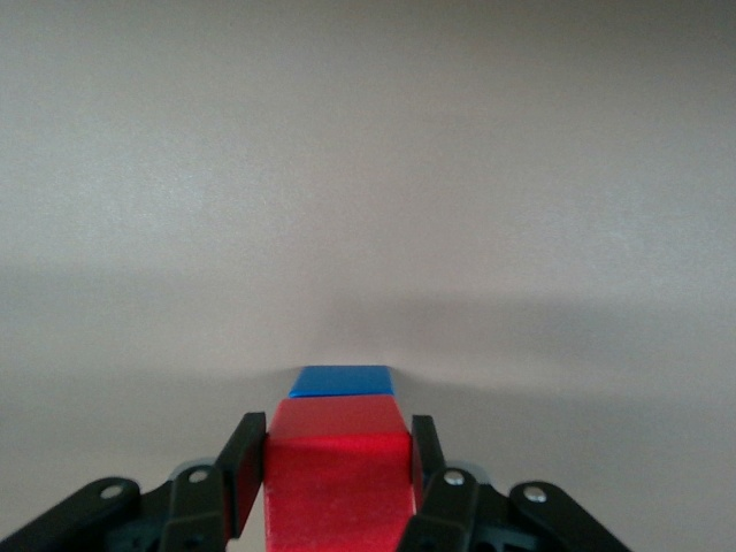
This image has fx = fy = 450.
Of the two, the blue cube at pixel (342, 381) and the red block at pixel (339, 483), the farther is the blue cube.
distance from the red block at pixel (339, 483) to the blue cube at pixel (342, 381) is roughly 8 centimetres
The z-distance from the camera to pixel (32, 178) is 24 centimetres.
